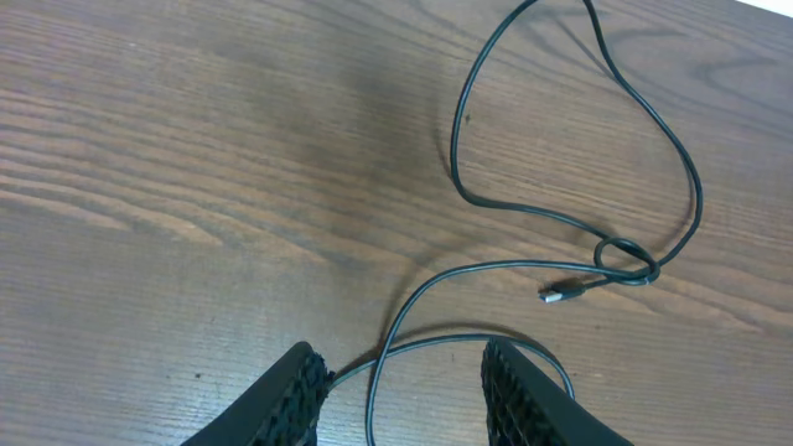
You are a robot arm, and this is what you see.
**quick check: the small plug left or right of the tool tip**
Right

**How far must I push the gripper forward so the fingertips line up with the small plug? Report lengths in centimeters.**
Approx. 19.1 cm

